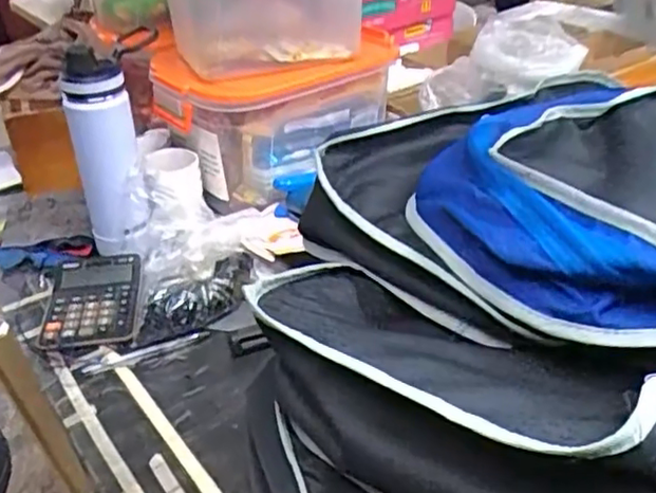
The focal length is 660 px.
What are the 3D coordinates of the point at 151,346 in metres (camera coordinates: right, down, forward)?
(-0.192, 0.109, 0.724)

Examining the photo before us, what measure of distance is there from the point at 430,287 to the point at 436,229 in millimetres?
47

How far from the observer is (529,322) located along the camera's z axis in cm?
44.4

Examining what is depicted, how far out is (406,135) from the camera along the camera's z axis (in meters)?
0.64

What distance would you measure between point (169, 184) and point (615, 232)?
0.59 meters

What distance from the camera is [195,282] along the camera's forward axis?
753 millimetres

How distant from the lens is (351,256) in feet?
1.90

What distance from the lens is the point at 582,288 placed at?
41.9 centimetres

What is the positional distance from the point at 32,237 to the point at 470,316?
0.66 meters

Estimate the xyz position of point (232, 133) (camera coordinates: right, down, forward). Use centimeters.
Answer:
(-13.2, -15.6, 92.3)

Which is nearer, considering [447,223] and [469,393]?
[469,393]

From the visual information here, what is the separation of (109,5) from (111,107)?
40.7cm

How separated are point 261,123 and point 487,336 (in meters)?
0.52

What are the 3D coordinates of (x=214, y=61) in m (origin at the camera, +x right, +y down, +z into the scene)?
(-0.153, -0.250, 0.902)

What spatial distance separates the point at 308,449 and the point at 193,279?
0.32 meters

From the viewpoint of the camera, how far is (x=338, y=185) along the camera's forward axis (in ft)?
2.00

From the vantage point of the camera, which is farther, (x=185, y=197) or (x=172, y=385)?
(x=185, y=197)

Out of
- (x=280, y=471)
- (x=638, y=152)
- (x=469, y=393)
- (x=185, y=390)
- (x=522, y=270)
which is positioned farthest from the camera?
(x=185, y=390)

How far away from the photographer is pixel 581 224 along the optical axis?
439 mm

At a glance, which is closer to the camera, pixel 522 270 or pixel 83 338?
pixel 522 270

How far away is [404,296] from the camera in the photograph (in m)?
0.53

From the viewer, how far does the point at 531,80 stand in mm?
883

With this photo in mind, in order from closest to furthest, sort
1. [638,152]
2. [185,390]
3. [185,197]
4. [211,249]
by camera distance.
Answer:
[638,152] < [185,390] < [211,249] < [185,197]
